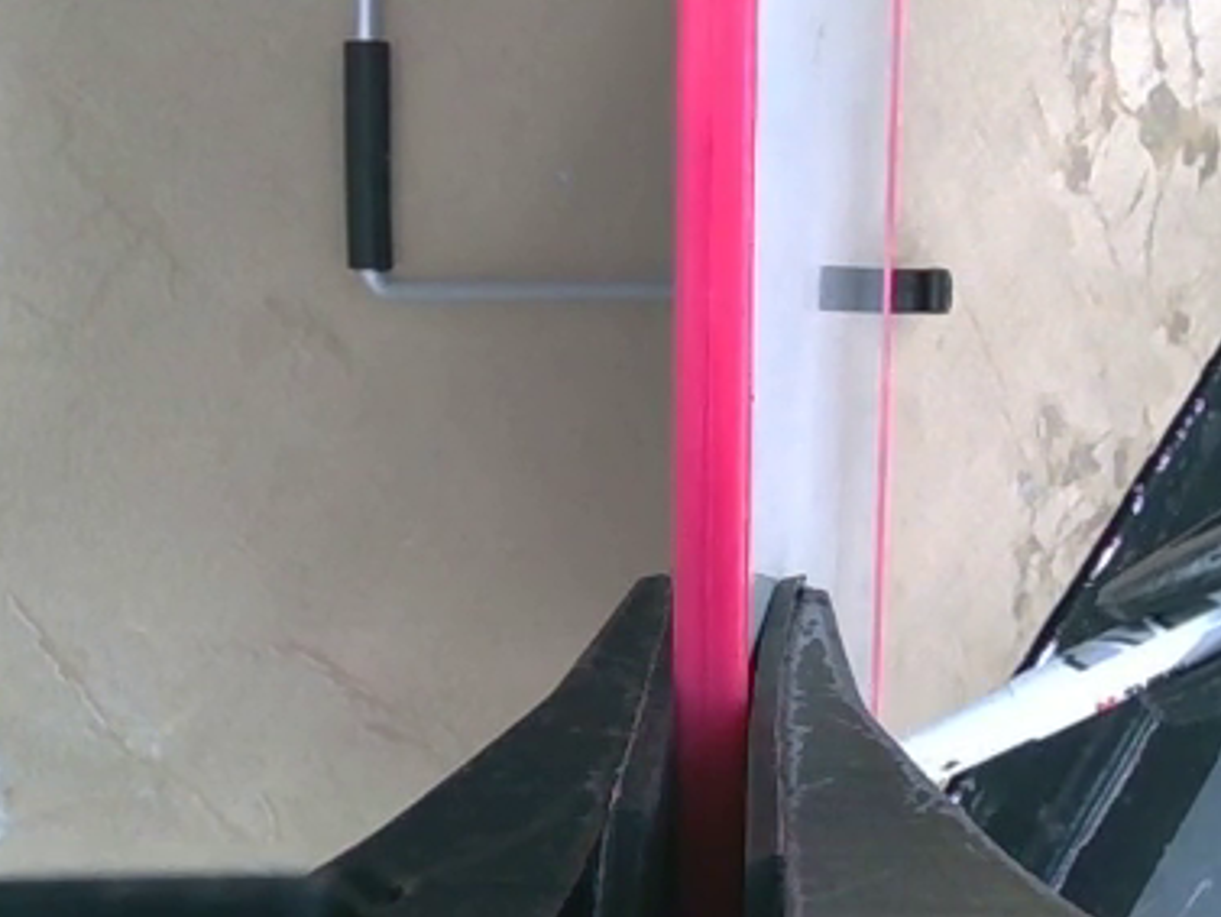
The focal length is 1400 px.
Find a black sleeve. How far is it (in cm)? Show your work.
Position in the image: (370, 147)
Opposite edges: (366, 40), (369, 270)
Apparent span = sqrt((369 - 366)^2 + (270 - 40)^2) = 230 px
Actual span ≈ 5.3 cm
Distance from the camera = focal length * actual span / apparent span = 1400 * 5.3 / 230 = 32.3 cm
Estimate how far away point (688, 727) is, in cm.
10.8
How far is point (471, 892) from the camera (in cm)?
7.1
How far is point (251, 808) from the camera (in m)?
0.327
